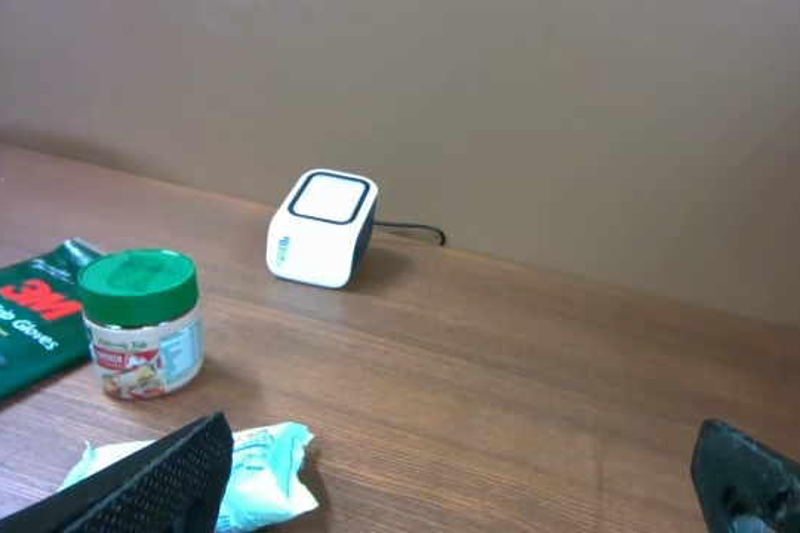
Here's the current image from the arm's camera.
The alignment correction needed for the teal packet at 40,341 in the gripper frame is 29.7 cm left and 11.6 cm down.
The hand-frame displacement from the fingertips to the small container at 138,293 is 19.9 cm left, 6.6 cm down and 18.5 cm forward.
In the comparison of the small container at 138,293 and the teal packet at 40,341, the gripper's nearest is the small container.
